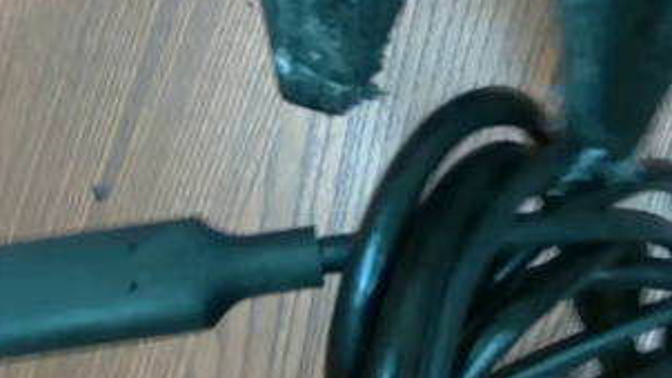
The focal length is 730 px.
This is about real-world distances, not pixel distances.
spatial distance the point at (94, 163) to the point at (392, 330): 15 inches
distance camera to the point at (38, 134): 17 inches
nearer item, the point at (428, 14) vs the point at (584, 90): the point at (584, 90)
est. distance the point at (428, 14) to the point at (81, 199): 9 inches
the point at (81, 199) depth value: 17 inches
